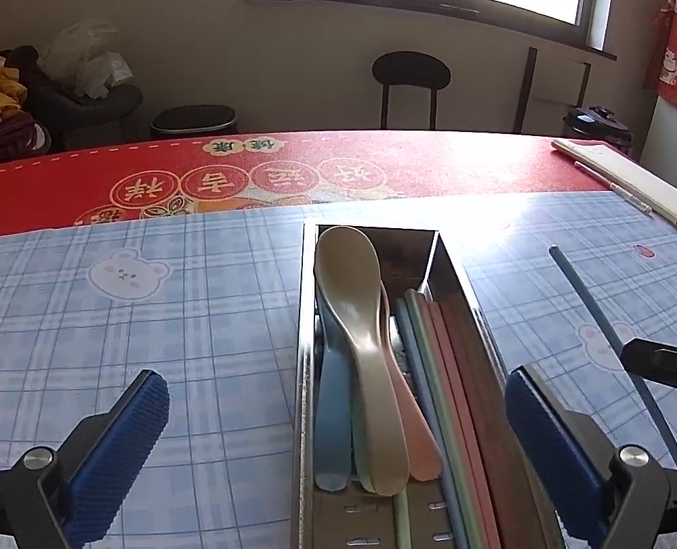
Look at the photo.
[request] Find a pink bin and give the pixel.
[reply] Not found
[request] At which pixel can you see the blue plaid mat, and how far away, in cm?
[reply] (66, 343), 21.5 cm
[request] Could you figure out which of the surface at (456, 369) and the worktop at (405, 160) is farther away?
[reply] worktop at (405, 160)
[request] Length of the straight line joining the surface at (567, 105) and the surface at (648, 91) in cm?
[reply] 61.0
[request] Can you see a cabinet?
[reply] No
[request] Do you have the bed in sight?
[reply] No
